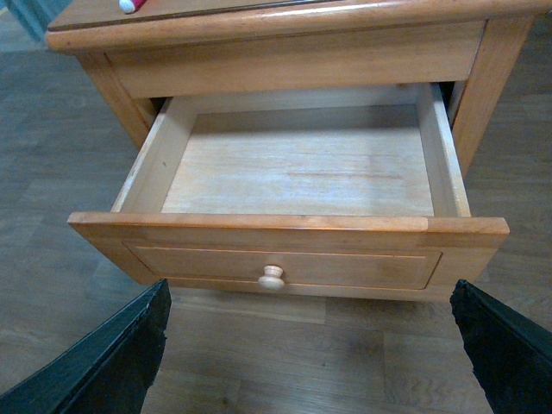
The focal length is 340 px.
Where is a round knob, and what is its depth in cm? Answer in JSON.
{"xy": [272, 276], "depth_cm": 33.5}
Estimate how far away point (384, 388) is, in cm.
56.1
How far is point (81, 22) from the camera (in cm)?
36.4
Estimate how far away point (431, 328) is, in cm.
60.2
